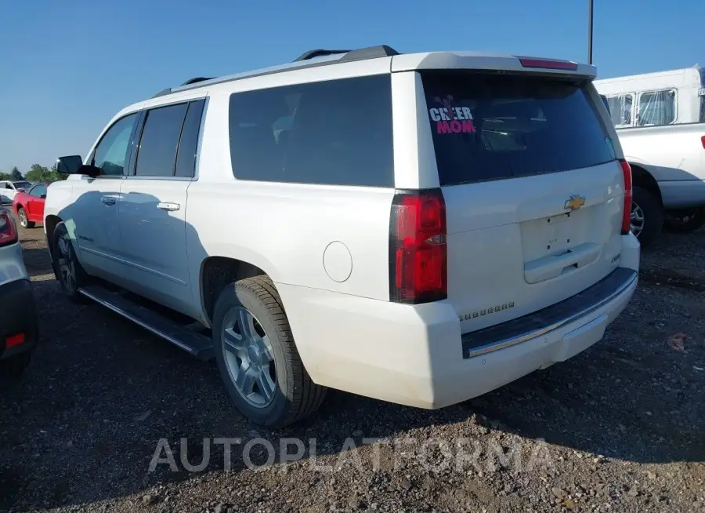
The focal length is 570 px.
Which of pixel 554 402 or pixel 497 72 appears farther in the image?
pixel 554 402

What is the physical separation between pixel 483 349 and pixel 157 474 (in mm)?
1782

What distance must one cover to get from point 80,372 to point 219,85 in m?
2.32

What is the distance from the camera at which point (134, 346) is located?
4656 mm

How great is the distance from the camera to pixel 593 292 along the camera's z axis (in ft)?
10.4

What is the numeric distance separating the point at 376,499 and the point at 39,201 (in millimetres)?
13956

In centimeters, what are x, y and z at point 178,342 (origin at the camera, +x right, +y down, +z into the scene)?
(-113, 56, 370)

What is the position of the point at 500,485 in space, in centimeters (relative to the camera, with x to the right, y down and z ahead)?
(72, 110, 274)

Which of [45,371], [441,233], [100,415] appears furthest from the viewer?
[45,371]

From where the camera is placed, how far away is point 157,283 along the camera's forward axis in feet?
13.6

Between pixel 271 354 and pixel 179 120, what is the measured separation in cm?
187

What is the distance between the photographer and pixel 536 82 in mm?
3018

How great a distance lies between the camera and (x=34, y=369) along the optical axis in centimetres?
424

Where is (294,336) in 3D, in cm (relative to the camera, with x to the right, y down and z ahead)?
(-29, 41, 287)

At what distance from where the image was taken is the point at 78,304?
585 cm

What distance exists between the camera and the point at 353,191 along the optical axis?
262 cm

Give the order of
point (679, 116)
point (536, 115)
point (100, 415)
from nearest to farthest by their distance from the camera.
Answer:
point (536, 115)
point (100, 415)
point (679, 116)

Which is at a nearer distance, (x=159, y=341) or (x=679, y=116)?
(x=159, y=341)

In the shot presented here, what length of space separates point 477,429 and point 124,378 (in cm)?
249

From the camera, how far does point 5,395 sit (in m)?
3.82

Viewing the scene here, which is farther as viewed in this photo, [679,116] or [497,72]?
[679,116]

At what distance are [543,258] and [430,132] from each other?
899 mm

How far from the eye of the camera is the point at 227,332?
3.46 meters
